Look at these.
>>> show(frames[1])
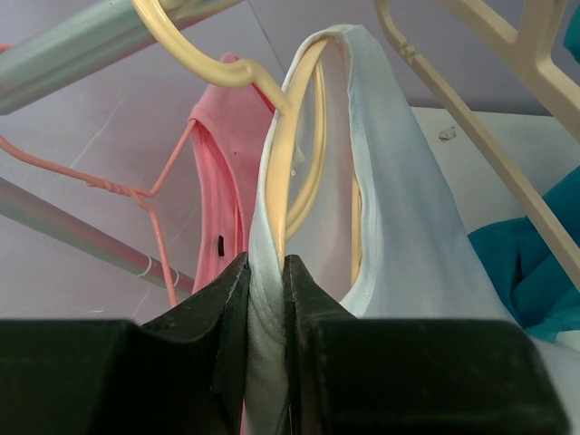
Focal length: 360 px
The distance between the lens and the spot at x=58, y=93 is 35.1 cm.
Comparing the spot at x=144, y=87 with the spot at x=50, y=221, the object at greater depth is the spot at x=144, y=87.
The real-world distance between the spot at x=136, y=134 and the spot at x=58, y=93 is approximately 9.9 cm.
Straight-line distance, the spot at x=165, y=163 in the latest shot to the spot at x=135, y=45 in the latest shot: 37.2 cm.
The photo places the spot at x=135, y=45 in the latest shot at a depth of 13.1 cm.
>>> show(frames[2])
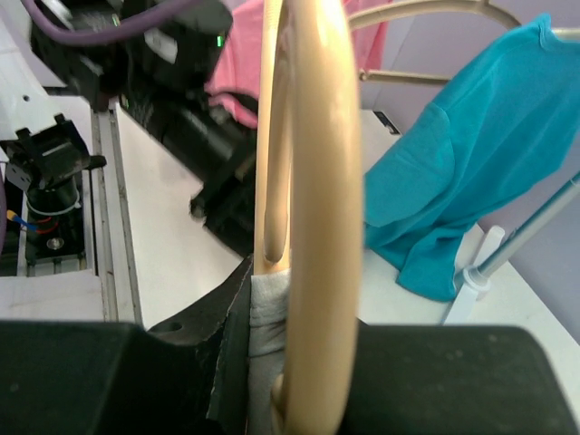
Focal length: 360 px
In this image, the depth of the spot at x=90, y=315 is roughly 44.2 cm.
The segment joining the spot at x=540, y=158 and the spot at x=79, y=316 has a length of 69.7 cm.
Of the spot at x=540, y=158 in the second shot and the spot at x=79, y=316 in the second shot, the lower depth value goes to the spot at x=79, y=316 in the second shot.
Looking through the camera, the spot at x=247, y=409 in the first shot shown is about 11.1 cm away.
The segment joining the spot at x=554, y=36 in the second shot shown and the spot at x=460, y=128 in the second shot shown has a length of 13.1 cm.
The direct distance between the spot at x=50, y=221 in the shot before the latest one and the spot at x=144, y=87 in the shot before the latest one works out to 25.3 cm.
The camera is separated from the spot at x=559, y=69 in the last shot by 40.4 cm.
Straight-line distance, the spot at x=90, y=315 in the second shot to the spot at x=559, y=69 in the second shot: 63.3 cm.
